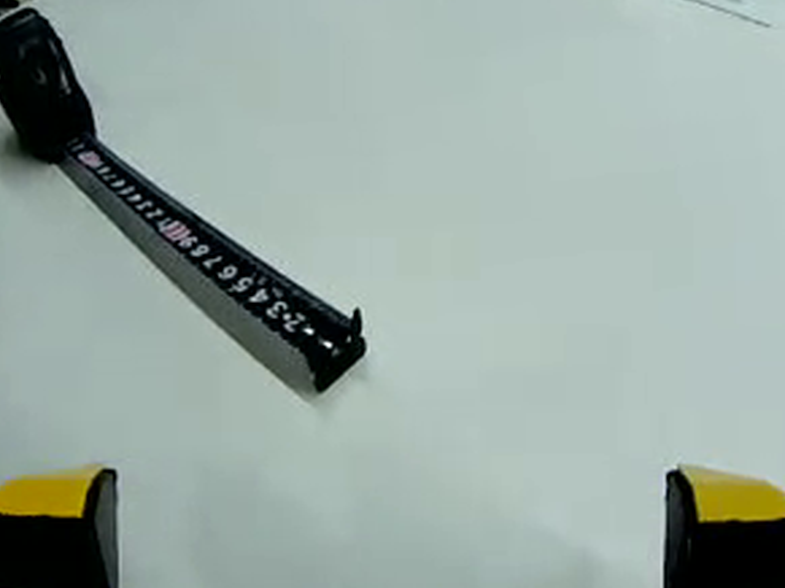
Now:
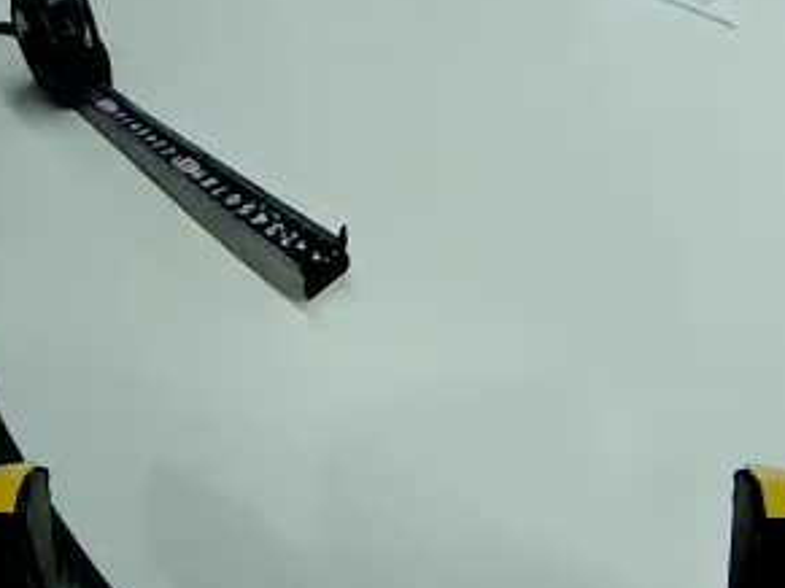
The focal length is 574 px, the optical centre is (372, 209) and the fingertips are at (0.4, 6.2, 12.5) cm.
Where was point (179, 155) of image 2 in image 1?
[166, 217]
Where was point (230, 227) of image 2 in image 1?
[226, 307]
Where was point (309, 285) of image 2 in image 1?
[319, 379]
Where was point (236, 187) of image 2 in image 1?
[230, 257]
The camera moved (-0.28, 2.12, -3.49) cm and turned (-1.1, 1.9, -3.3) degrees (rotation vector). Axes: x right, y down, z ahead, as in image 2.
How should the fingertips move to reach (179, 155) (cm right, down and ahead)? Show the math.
Match in image 1: (166, 217)
Lens distortion: too large to triangulate
Estimated depth: about 28.2 cm
Right of the camera: about -9.9 cm
Down from the camera: about -2.8 cm
From the fingertips = (right, down, depth) - fingertips = (-9.9, -2.8, 28.2) - (0.4, 6.2, 12.5) = (-10.3, -9.0, 15.7) cm
Between the fingers? no
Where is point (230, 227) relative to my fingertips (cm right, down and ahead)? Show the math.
Match in image 1: (226, 307)
Lens distortion: small
With the camera's turn undone = (226, 307) rotated by (1.1, -1.9, 3.3) degrees = (201, 287)
Shift in y = 287 - 227 = 60 px
Pixels from centre = 287 - 209 = 78 px
Depth = (focal length * move down - pixels from centre * move ahead) / shift = (574 * 2.12 - 78 * (-3.49)) / 60 = (1216.88 - (-272.22)) / 60 = 1489.1 / 60 = 24.8 cm
Right of the camera: about -6.3 cm
Down from the camera: about 0.8 cm
From the fingertips = (right, down, depth) - fingertips = (-6.3, 0.8, 24.8) - (0.4, 6.2, 12.5) = (-6.7, -5.4, 12.3) cm
Between the fingers? no
